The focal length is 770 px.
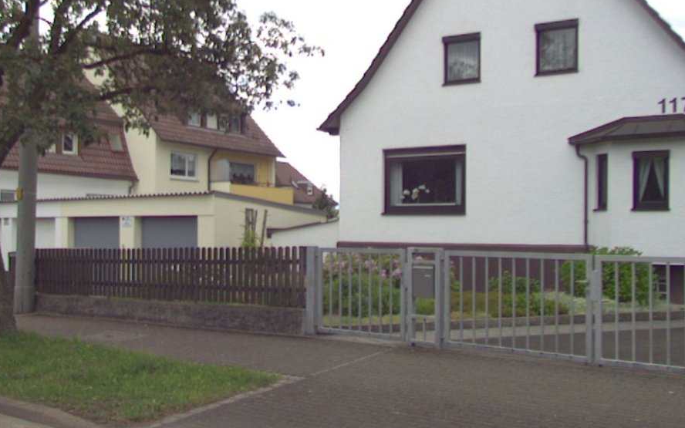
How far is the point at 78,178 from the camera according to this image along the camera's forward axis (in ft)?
107

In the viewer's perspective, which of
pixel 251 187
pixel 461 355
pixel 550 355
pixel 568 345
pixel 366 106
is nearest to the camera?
pixel 461 355

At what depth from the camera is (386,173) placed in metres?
19.9

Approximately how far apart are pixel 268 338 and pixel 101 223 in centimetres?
1311

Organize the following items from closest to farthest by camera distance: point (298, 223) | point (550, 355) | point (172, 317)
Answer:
1. point (550, 355)
2. point (172, 317)
3. point (298, 223)

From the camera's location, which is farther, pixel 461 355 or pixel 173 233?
pixel 173 233

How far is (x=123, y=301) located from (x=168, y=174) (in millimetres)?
24218

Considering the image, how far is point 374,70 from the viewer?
19.7m

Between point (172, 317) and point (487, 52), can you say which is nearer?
point (172, 317)

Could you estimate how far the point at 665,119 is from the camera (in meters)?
17.1

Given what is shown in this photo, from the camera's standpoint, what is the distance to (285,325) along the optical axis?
10.5 m

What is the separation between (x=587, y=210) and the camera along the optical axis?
58.4 feet

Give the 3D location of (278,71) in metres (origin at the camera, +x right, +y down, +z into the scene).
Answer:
(-0.81, -1.74, 9.64)

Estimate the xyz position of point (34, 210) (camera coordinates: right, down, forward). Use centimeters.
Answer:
(-571, -6, 1362)

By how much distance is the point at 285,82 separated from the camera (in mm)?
10145

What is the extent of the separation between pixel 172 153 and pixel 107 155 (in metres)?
3.23

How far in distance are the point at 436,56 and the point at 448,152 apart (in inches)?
88.7

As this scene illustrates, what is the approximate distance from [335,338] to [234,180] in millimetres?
36090

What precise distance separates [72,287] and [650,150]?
11806 mm

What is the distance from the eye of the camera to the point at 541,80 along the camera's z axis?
18.2 m

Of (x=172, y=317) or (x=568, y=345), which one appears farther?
(x=172, y=317)

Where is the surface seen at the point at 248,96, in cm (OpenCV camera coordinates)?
(-129, -157, 1048)

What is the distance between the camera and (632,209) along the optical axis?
17.0m
